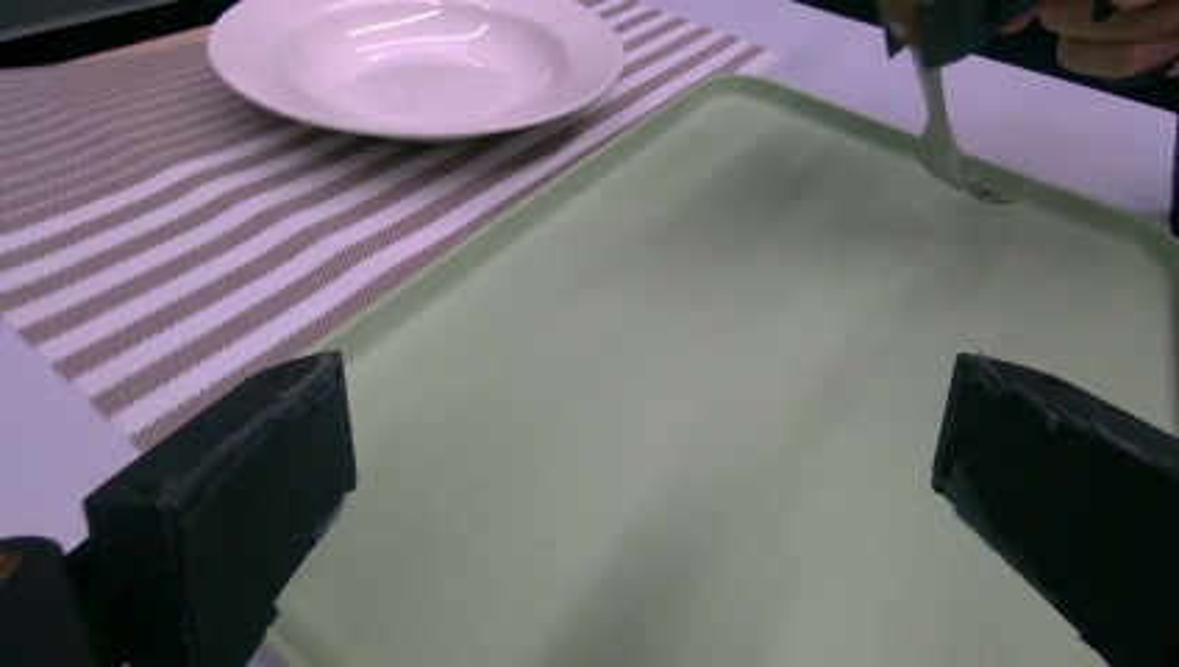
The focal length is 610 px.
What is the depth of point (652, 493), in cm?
18.8
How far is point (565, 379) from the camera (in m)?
0.214
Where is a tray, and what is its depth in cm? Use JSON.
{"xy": [649, 382], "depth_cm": 21.8}
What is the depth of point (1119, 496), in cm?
6.2
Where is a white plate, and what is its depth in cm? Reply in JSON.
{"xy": [432, 70], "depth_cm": 35.3}
